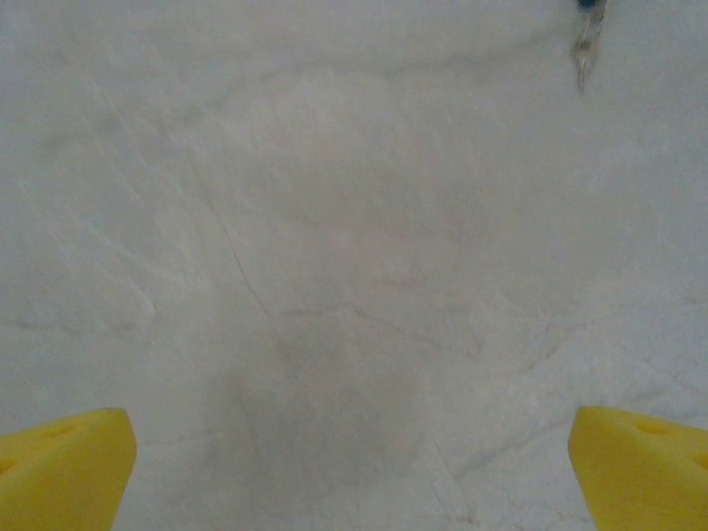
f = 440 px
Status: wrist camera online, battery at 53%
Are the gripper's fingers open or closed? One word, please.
Open
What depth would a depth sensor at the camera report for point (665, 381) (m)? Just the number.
0.199
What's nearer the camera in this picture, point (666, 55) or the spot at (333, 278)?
spot at (333, 278)
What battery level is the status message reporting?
It reports 53%.
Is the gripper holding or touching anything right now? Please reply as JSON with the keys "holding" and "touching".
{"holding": null, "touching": null}
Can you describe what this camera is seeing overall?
The view shows a pale grey, marble-like surface with faint veins and thin cracks, and it is mostly empty. Two yellow gripper fingers come in from the lower left and lower right corners. Near the top right, a small pointed object with a dark blue part is partly cut off by the edge of the picture.
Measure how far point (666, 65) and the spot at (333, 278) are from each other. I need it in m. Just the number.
0.212
